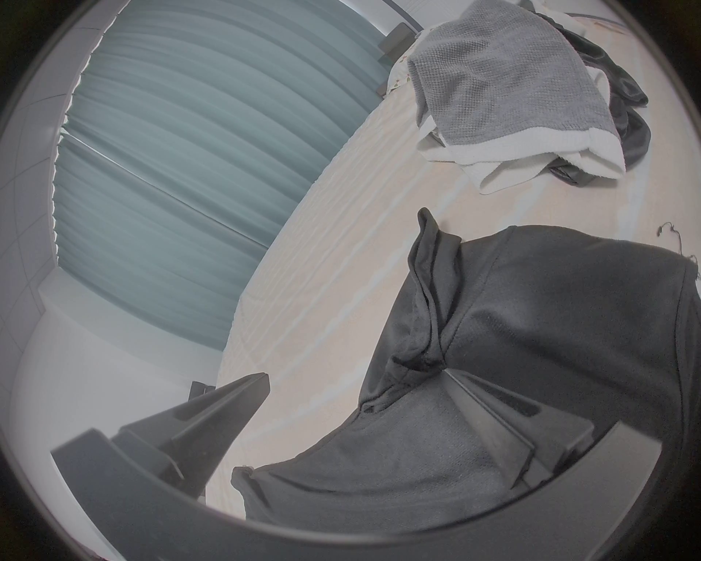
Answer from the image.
| nearest pick (point <380, 141>, point <375, 387>) | Point <375, 387> |
| point <510, 238> distance from lens | 10 cm |
| point <245, 195>/point <419, 403> farther from lens | Point <245, 195> |
| nearer to lens (point <502, 264> / point <261, 442>) | Point <502, 264> |
